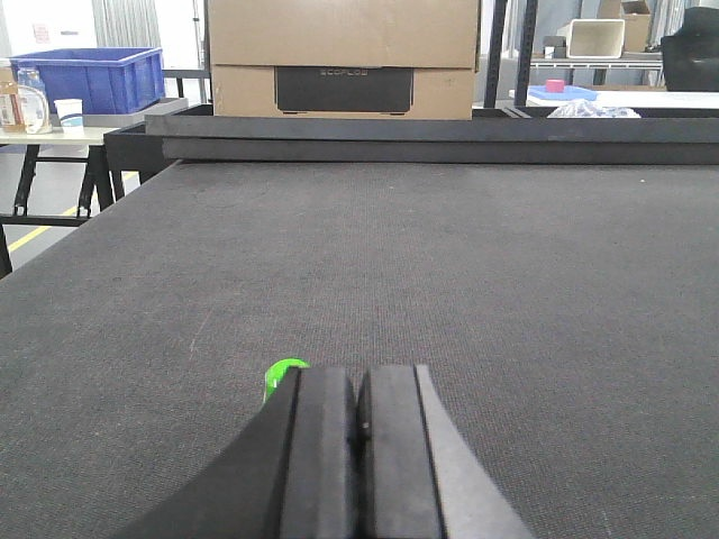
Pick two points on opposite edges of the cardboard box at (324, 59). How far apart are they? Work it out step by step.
True span ≈ 46.5 cm
Edges: (210, 59), (476, 59)
Apparent span = 476 - 210 = 266 px
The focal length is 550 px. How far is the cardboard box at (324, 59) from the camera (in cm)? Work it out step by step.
Distance = focal length * true span / apparent span = 550 * 46.5 / 266 = 96.1 cm
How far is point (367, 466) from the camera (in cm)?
8.2
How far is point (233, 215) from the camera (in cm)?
72.3
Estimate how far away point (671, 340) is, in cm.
43.3
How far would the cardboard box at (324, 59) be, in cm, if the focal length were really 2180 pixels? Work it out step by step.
Distance = focal length * true span / apparent span = 2180 * 46.5 / 266 = 381.1 cm
